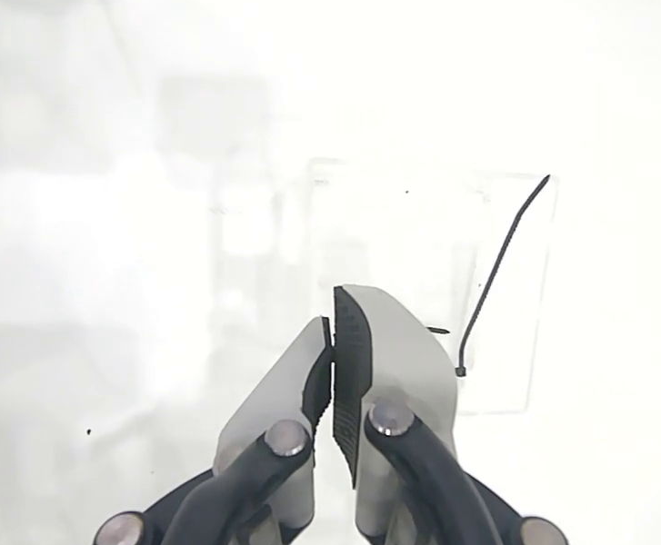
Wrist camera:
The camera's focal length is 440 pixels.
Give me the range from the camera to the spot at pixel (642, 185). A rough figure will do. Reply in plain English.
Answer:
Seen from the camera, the spot at pixel (642, 185) lies at a depth of 212 mm.
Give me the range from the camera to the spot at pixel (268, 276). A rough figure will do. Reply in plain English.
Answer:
Seen from the camera, the spot at pixel (268, 276) lies at a depth of 192 mm.
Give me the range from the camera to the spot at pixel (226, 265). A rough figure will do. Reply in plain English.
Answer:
Seen from the camera, the spot at pixel (226, 265) lies at a depth of 189 mm.
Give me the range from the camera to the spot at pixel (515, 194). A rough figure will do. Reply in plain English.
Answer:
Seen from the camera, the spot at pixel (515, 194) lies at a depth of 203 mm.
